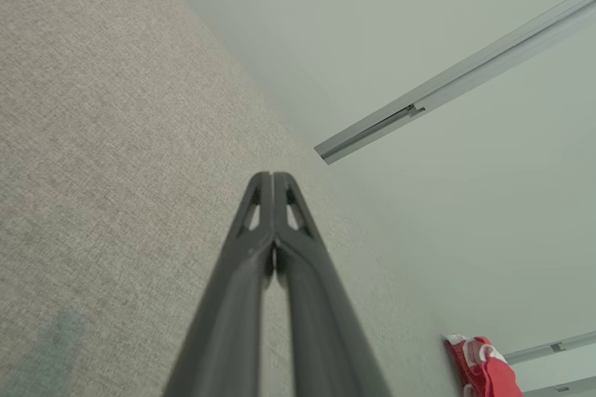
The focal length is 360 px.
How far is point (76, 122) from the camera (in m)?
0.194
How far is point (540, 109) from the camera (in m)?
0.754
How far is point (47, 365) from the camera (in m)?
0.135
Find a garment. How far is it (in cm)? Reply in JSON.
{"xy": [486, 371], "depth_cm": 45.3}
